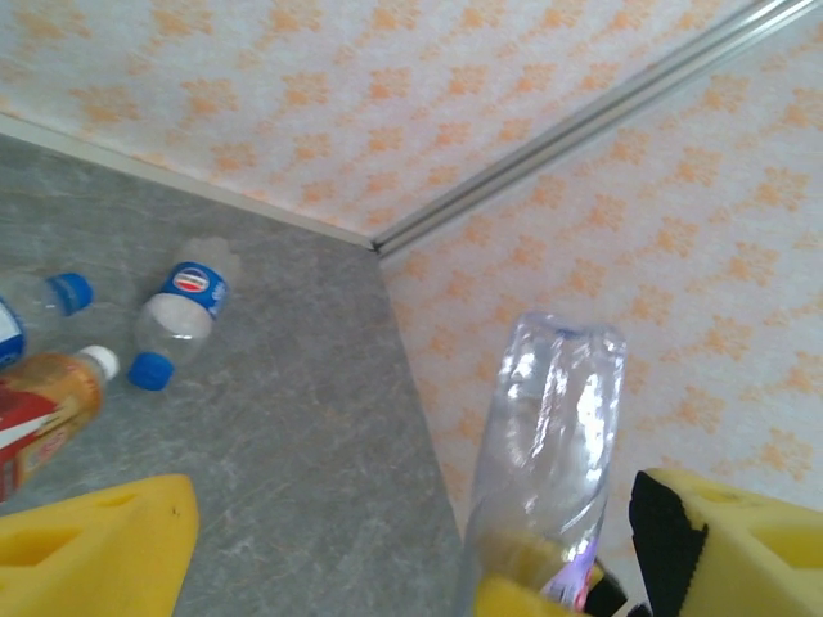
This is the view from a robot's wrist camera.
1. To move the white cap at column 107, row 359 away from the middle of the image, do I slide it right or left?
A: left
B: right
A
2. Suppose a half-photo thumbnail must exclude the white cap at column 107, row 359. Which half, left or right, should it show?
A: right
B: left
A
